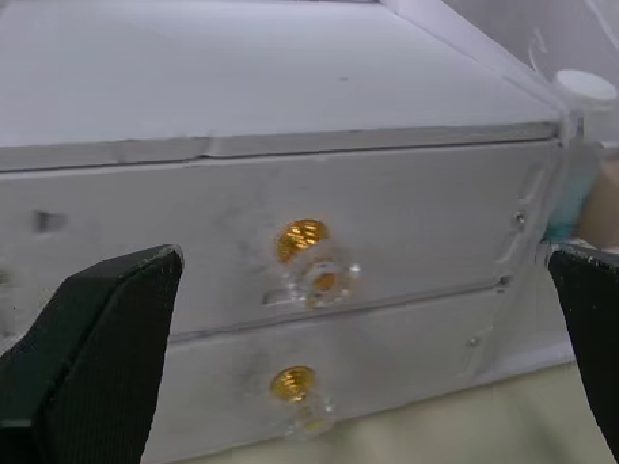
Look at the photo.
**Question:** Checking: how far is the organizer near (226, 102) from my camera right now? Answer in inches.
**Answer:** 5.0 in

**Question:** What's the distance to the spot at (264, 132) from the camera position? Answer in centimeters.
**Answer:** 11.9 cm

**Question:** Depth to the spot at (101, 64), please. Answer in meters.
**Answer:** 0.143 m

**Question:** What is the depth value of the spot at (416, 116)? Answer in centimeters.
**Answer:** 13.5 cm

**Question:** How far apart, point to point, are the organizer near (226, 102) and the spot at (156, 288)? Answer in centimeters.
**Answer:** 5.6 cm

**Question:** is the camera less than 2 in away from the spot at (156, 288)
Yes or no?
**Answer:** no

